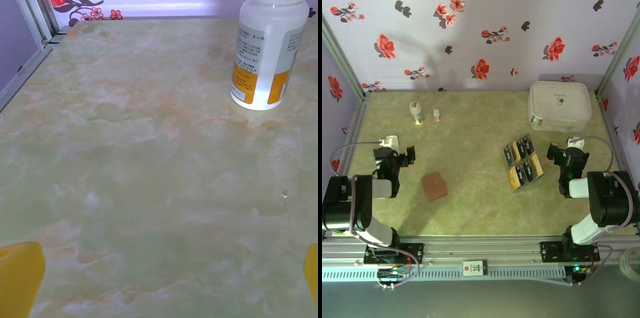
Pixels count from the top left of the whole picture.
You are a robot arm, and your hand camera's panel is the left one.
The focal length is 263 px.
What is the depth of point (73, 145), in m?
0.23
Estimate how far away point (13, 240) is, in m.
0.18
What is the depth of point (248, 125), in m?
0.23
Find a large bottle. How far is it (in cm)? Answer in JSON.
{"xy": [267, 51], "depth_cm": 19.9}
